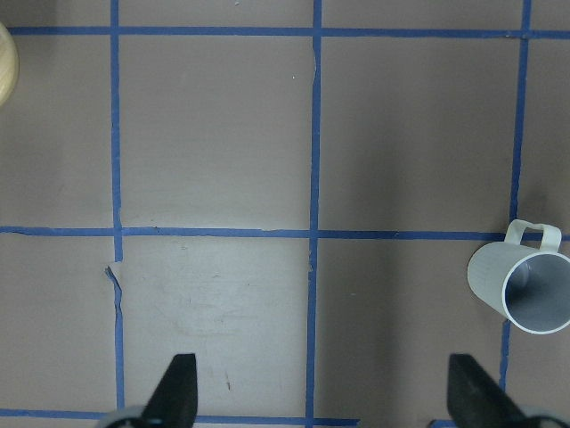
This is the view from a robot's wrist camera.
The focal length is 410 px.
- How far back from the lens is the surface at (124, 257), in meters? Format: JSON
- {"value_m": 0.513}
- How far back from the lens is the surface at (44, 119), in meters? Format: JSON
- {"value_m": 0.500}
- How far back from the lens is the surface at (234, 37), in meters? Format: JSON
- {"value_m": 0.489}
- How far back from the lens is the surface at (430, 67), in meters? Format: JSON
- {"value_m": 0.488}
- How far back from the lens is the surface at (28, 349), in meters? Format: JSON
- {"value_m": 0.525}
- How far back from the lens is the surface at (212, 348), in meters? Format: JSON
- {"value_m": 0.521}
